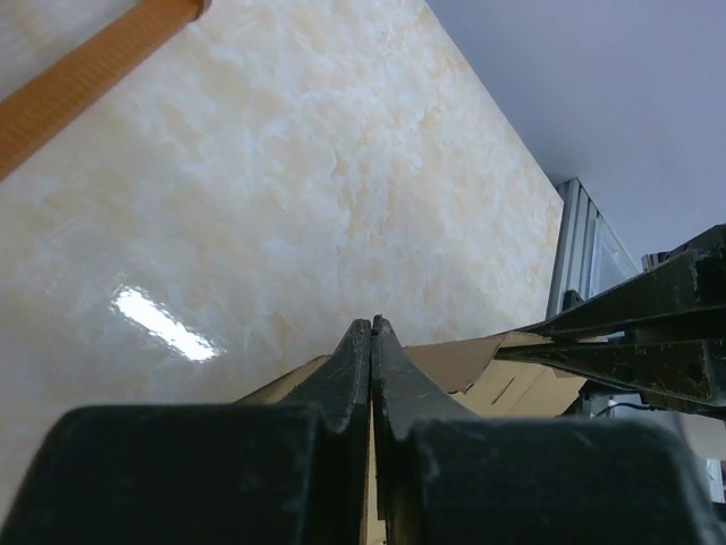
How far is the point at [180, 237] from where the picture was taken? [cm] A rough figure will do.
25
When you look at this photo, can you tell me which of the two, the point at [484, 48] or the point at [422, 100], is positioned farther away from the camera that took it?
point at [484, 48]
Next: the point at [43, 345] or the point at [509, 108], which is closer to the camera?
point at [43, 345]
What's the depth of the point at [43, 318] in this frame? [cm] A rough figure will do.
20
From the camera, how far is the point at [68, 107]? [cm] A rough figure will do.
20
